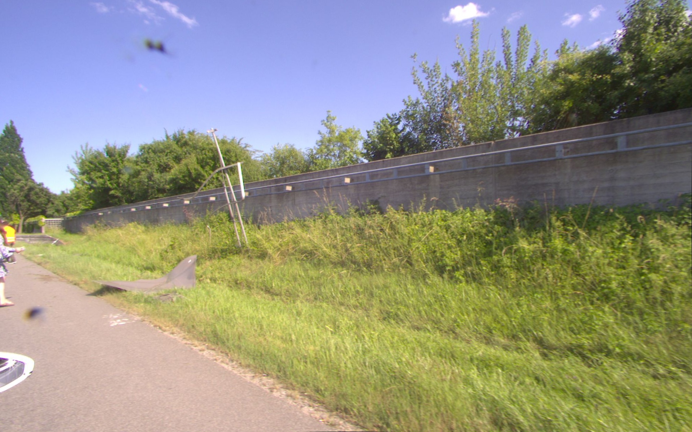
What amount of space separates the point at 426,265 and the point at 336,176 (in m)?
3.94

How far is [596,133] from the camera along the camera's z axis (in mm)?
5836

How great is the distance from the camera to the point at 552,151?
627 cm

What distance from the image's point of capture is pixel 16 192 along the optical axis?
1618 inches

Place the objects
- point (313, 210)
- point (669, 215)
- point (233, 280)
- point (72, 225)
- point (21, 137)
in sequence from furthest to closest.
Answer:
1. point (21, 137)
2. point (72, 225)
3. point (313, 210)
4. point (233, 280)
5. point (669, 215)

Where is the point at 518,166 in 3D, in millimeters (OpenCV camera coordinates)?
(3239, -1010, 6666)

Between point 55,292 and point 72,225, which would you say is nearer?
point 55,292

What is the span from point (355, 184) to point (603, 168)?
5.16m

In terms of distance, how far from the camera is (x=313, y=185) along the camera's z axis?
1058 cm

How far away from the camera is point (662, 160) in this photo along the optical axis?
5304 mm

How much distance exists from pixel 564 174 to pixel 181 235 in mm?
12643

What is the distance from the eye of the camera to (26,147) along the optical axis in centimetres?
5010

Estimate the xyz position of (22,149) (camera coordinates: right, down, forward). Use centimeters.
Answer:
(-4547, -982, 4962)

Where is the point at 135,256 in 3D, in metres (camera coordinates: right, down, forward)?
(-8.30, 1.27, 13.91)

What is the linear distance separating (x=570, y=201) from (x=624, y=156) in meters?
0.98

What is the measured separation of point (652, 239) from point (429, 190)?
3.98m

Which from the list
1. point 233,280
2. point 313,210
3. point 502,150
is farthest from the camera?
point 313,210

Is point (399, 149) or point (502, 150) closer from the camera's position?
point (502, 150)

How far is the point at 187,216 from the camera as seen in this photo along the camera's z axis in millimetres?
14137

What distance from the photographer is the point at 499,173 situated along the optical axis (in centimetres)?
690

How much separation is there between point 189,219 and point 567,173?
1312cm

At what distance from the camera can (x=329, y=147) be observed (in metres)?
13.2

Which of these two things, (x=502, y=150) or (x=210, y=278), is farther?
(x=210, y=278)
